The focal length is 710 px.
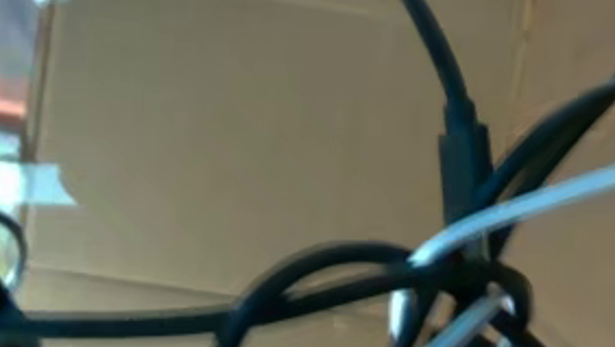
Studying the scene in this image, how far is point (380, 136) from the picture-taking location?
90.8 centimetres

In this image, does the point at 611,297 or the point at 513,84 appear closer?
the point at 611,297

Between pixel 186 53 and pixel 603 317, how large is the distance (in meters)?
0.580

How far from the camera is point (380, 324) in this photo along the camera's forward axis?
92.1 centimetres

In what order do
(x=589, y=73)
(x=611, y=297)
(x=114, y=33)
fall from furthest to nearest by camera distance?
(x=114, y=33)
(x=589, y=73)
(x=611, y=297)

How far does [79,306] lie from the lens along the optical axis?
90.6cm

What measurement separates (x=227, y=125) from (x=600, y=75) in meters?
0.451

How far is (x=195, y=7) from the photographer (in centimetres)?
89.6

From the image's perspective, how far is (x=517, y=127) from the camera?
0.877m

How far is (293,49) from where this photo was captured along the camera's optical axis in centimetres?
90.1

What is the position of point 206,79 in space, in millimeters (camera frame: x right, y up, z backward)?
(-124, 115, -899)

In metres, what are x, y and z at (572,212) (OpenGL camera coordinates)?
(0.255, -0.038, -0.660)

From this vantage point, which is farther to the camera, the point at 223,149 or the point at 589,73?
the point at 223,149

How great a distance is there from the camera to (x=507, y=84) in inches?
35.73

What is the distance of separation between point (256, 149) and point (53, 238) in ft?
0.902

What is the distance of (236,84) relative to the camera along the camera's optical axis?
90.0 centimetres

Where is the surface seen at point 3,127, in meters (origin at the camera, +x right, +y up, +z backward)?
(-0.371, 0.055, -0.900)

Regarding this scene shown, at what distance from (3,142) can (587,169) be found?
0.685 m

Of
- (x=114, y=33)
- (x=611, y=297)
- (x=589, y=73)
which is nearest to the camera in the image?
(x=611, y=297)

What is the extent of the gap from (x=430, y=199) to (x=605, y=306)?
0.370m

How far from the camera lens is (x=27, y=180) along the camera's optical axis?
2.947 ft

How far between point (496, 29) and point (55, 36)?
0.548 meters
